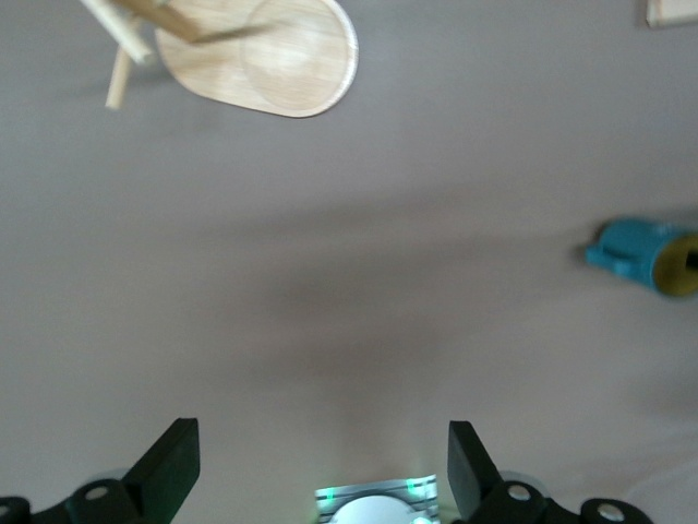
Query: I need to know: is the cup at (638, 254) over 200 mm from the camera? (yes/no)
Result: yes
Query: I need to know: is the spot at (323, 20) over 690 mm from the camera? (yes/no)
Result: no
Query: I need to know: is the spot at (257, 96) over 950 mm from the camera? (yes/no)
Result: no
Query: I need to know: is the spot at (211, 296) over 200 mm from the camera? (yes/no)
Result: yes
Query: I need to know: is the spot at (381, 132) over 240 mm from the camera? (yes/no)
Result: yes
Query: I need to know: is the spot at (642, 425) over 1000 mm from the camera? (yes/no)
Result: no
